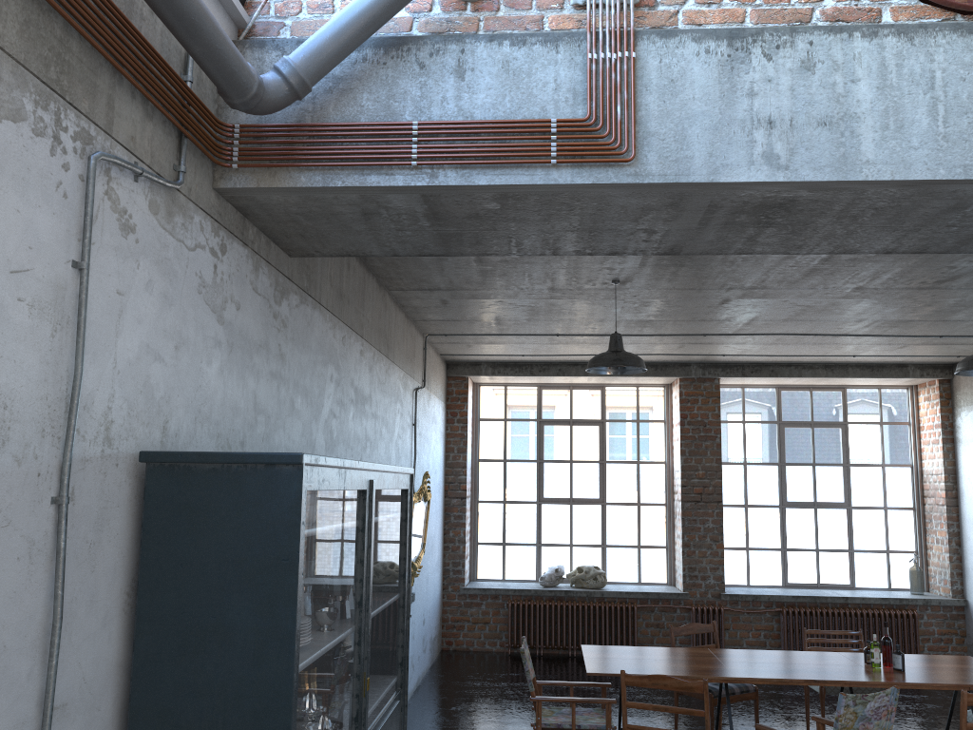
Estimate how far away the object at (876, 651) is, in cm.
630.5
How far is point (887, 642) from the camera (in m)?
6.31
